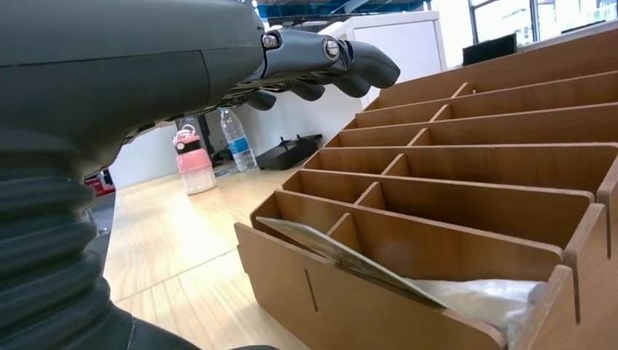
[request] Along the viewing direction, how far away is the spot at (544, 104)? I need it in mm.
[reply] Around 164mm
[request] Along the viewing direction, how far away is the spot at (531, 333)? I need it in mm.
[reply] Around 80mm
[request] Along the viewing direction, how far away is the spot at (460, 73)? I need it in mm.
[reply] Around 221mm
